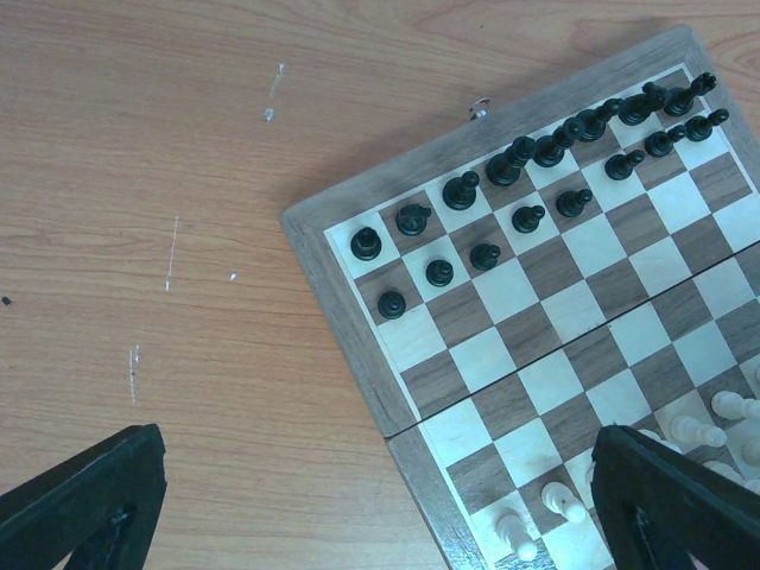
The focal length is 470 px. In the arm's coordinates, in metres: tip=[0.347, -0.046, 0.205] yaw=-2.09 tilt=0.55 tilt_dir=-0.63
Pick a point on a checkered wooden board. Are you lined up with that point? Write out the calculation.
Checkered wooden board: at (658, 226)
Going straight down, the gripper lands at: (358, 382)
Offset right in the image ≈ 0.180 m
Offset up in the image ≈ 0.092 m
Image right, in the arm's axes = (cos(yaw), sin(yaw)) = (cos(-2.09), sin(-2.09)) = (-0.496, -0.868)
Image up, in the arm's axes = (-sin(yaw), cos(yaw)) = (0.868, -0.496)
Move = offset right * image right + offset up * image up = 0.180 * (-0.496, -0.868) + 0.092 * (0.868, -0.496) = (-0.009, -0.202) m
Target = tip + move = (0.347, -0.046) + (-0.009, -0.202) = (0.338, -0.248) m
Length of the move = sqrt((-0.009)^2 + (-0.202)^2) = 0.202 m
Lined up (within 0.02 m)? 0.202 >= 0.02, so no
